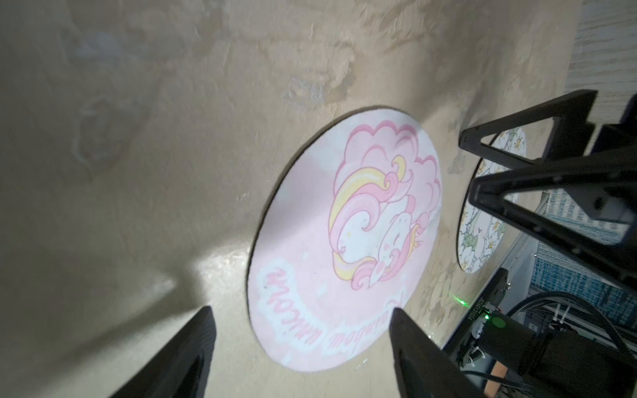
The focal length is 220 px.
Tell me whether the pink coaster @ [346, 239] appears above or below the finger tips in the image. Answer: above
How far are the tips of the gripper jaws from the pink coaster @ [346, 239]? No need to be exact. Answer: 2 inches
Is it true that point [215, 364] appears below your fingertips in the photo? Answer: yes
